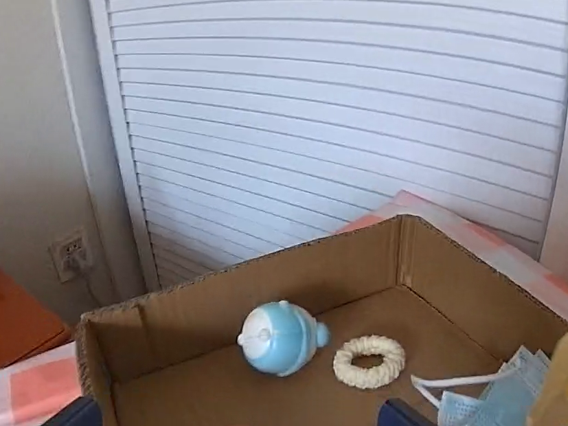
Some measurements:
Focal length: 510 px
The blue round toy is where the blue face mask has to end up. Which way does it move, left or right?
left
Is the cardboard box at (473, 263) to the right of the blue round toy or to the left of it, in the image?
right
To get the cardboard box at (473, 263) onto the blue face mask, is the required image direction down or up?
down
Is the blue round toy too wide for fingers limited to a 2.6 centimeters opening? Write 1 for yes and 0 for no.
1
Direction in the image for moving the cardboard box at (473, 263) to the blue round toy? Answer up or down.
down
